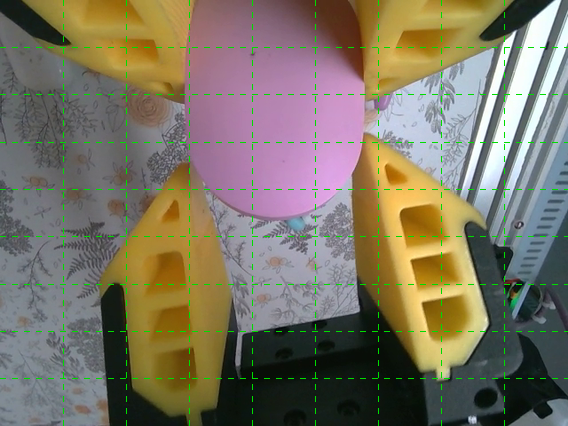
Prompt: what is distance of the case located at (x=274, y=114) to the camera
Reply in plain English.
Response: The camera is 0.07 m from the case located at (x=274, y=114).

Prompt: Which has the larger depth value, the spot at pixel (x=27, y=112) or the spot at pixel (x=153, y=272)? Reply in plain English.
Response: Looks like the spot at pixel (x=27, y=112).

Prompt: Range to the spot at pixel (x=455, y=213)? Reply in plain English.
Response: The spot at pixel (x=455, y=213) sits about 0.09 m away.

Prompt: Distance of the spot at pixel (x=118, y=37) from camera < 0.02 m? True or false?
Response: False.

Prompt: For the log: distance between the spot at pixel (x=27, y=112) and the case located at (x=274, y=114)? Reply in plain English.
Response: 0.34 m

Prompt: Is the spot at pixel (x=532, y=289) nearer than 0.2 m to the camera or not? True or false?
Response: False.

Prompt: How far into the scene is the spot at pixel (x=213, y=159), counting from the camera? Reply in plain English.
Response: It's about 0.07 m away.

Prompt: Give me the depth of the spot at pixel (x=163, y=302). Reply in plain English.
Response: Close to 0.08 m.

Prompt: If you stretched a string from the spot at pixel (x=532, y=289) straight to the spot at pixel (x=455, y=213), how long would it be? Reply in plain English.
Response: They're about 0.46 m apart.

